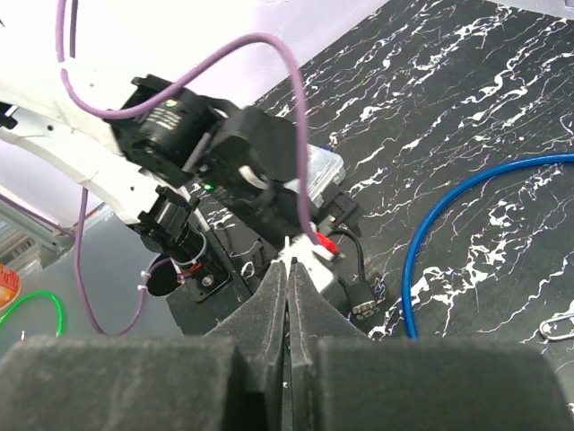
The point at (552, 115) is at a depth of 55.6 centimetres.
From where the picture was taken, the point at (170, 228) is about 56.3 centimetres away.
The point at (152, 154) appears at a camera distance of 33.8 centimetres.
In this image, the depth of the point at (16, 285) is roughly 80.5 centimetres.
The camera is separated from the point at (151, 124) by 33.5 centimetres.
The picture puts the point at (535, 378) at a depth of 3.1 centimetres.
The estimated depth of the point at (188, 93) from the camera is 35.5 centimetres.
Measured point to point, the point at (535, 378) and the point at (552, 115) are 66.0 centimetres apart.
